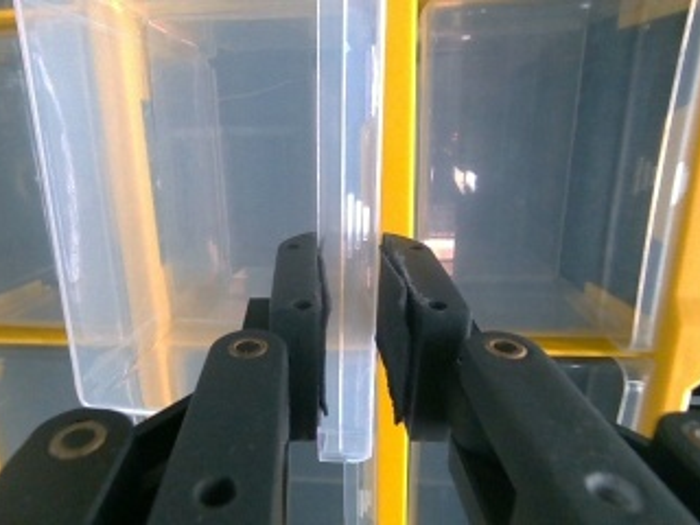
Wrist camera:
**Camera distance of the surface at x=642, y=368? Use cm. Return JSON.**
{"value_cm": 17.0}

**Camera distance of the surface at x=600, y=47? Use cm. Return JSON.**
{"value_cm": 20.3}

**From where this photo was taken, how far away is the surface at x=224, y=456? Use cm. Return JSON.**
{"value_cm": 5.2}

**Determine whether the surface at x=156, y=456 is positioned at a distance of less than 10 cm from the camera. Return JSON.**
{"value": true}

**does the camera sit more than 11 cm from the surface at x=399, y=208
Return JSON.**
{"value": true}

